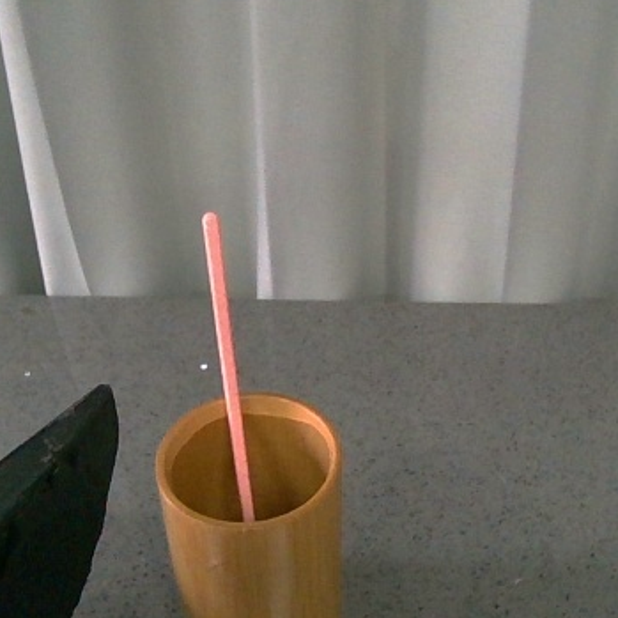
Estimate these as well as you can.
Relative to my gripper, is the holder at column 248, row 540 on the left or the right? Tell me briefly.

From what I can see, left.

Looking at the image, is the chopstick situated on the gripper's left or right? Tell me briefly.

Left, I think.

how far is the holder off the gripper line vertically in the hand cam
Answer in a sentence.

I'd say 17.1 centimetres down.

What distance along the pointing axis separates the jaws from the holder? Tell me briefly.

10.8 centimetres in the pointing direction.

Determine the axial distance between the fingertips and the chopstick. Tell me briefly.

18.4 centimetres or so.

